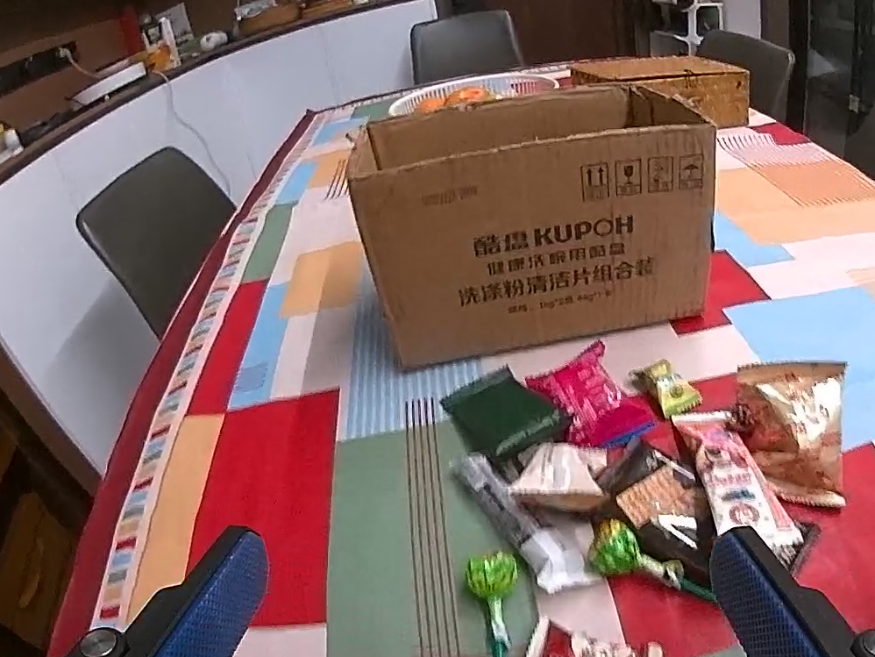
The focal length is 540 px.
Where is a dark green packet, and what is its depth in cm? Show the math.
Location: (497, 416)
Edge pixels: (463, 437), (543, 397)
Size in the image = √((543 - 463)² + (437 - 397)²) = 89 px
Actual size ≈ 5.5 cm
Depth = focal length · actual size / size in the image = 540 · 5.5 / 89 = 33.4 cm
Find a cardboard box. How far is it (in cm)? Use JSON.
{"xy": [522, 222], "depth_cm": 32.2}
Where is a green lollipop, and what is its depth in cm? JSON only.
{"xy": [493, 574], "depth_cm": 24.5}
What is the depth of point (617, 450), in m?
0.311
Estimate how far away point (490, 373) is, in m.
0.374
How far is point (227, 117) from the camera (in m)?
1.764
